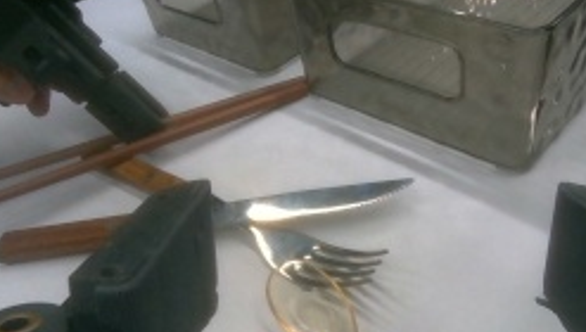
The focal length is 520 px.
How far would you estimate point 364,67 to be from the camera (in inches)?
11.65

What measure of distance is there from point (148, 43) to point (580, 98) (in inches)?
12.91

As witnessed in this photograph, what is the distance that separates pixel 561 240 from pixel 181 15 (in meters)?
0.36

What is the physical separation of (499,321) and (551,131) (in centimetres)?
10.7

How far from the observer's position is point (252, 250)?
24.0 centimetres

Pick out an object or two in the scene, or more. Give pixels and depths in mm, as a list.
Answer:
- spoon [319,326]: 202 mm

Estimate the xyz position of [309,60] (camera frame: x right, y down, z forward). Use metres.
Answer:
(0.011, -0.063, 0.311)

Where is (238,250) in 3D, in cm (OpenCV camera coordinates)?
(-2.5, 3.9, 24.2)

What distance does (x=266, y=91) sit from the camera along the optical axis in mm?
324

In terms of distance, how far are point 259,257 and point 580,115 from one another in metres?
0.19

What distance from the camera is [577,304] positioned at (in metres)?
0.08

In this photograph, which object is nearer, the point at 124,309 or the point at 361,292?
the point at 124,309

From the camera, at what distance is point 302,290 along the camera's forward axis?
21.7 centimetres

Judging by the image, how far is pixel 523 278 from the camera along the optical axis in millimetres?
200

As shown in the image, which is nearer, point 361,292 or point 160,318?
point 160,318

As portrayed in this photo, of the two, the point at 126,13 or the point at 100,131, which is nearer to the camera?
the point at 100,131

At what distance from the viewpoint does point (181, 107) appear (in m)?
0.35

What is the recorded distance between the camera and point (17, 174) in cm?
32.5
